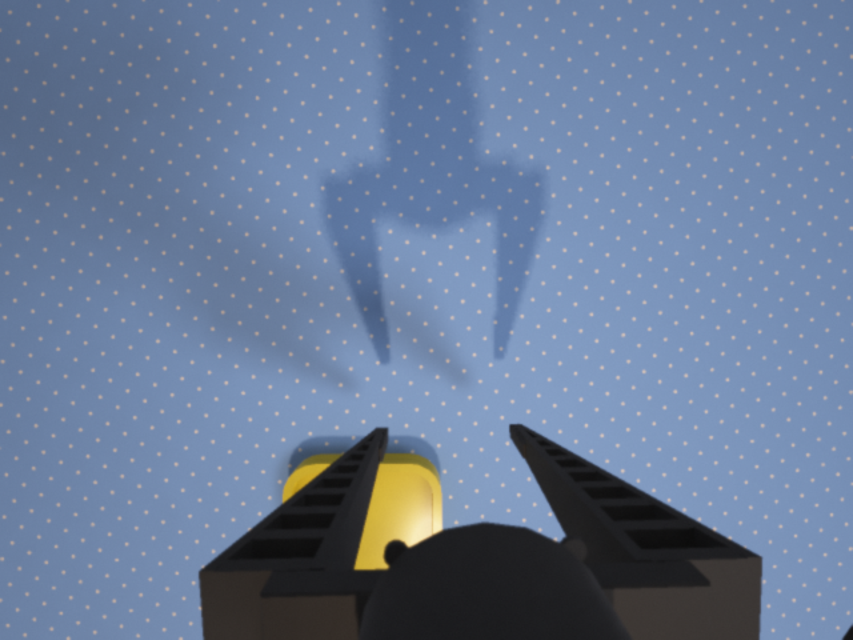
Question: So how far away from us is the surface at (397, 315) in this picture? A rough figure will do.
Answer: About 0.20 meters.

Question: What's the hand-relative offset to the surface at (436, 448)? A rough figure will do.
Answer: 0.01 meters to the left, 0.03 meters down and 0.04 meters forward.

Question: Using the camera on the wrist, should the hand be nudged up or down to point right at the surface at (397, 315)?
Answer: Up.

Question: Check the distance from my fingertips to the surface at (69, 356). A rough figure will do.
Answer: About 0.24 meters.

